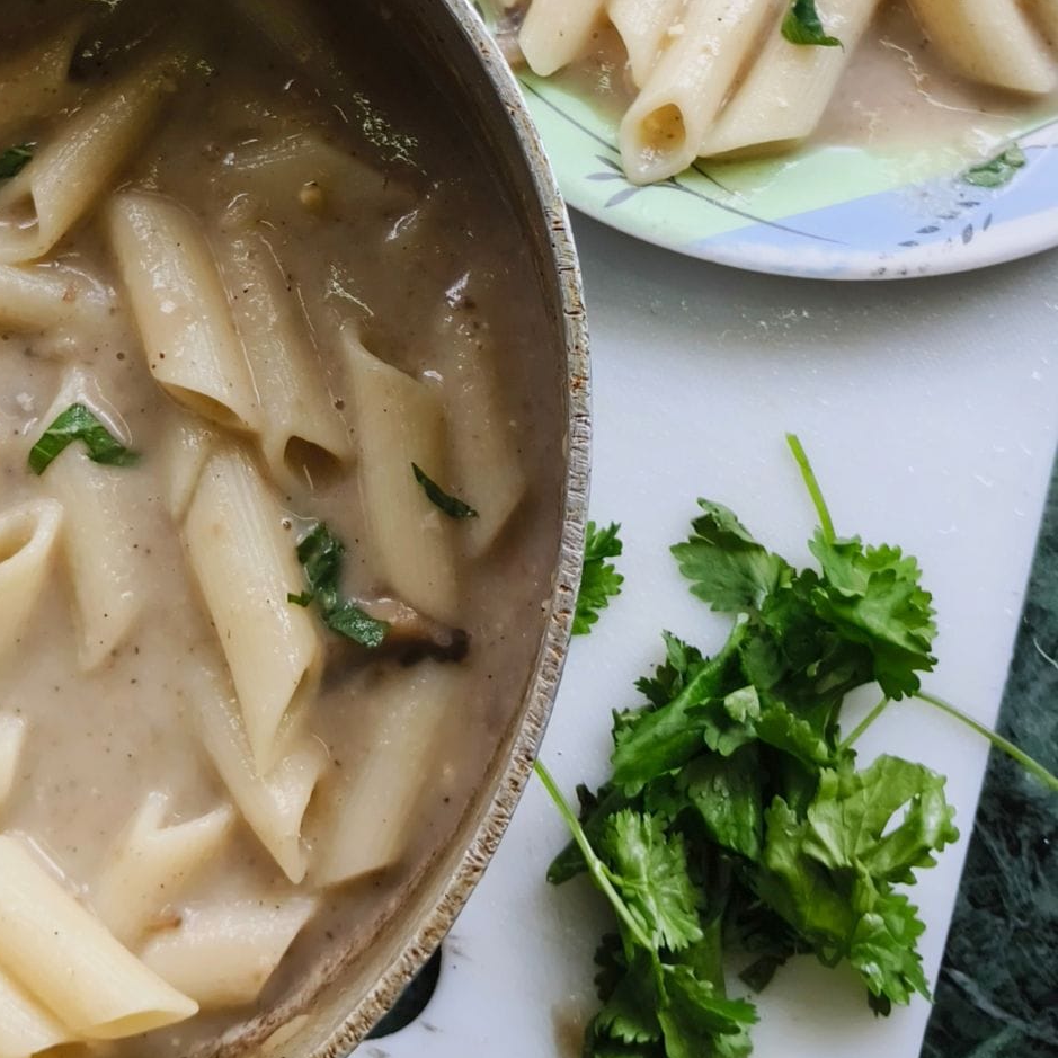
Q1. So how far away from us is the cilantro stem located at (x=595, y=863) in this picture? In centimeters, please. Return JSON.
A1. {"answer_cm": 49.0}

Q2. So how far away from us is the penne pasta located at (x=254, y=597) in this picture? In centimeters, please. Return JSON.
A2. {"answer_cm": 46.4}

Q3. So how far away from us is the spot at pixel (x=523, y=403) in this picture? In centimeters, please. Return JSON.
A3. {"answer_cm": 47.2}

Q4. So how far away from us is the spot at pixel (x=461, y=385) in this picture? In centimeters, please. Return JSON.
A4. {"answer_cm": 47.7}

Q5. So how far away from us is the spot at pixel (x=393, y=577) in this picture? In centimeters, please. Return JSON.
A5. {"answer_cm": 46.8}

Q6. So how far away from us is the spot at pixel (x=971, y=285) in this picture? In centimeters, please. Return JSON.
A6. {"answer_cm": 54.2}

